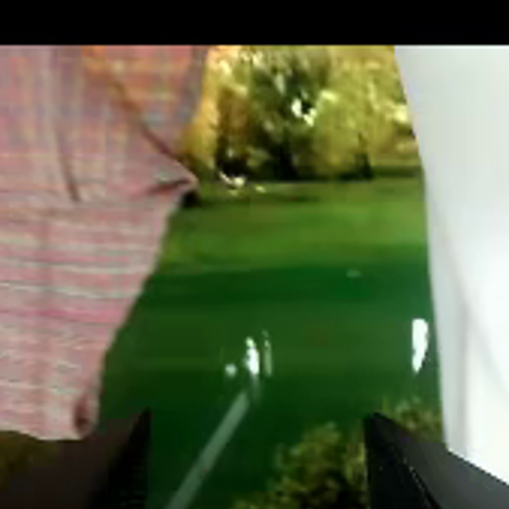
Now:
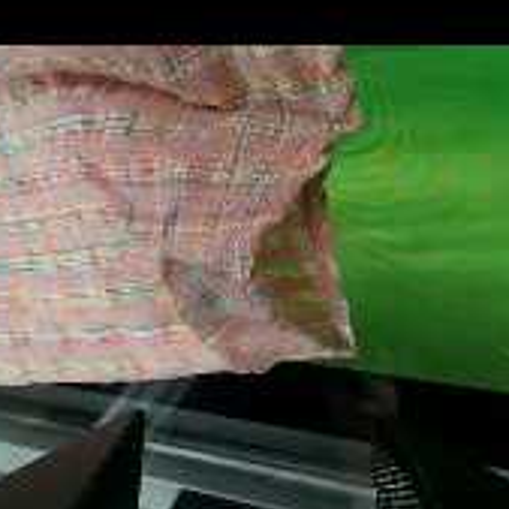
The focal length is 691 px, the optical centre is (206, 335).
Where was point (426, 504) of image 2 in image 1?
on the gripper
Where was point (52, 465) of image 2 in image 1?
on the gripper
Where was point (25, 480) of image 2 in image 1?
on the gripper
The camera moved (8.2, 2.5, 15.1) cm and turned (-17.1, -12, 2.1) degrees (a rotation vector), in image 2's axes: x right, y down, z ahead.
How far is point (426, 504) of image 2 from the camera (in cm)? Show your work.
Same point in image 1: it moves with the camera, so can't triangulate
Estimated depth ≈ 14.7 cm
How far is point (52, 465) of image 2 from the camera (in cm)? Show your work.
Same point in image 1: it moves with the camera, so can't triangulate
Estimated depth ≈ 13.6 cm
